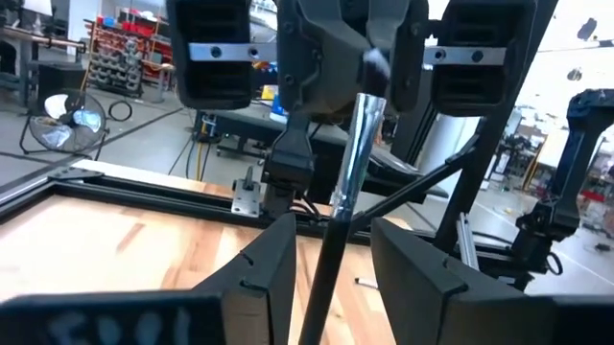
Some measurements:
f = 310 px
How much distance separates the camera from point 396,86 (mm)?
159mm.
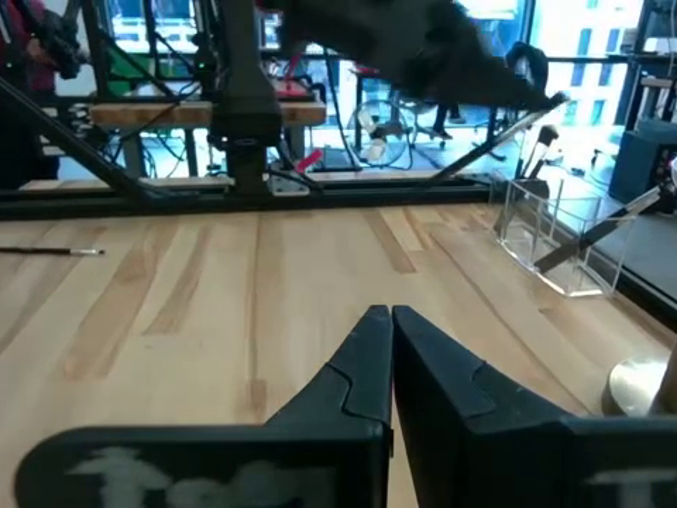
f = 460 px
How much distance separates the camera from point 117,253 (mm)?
515mm.
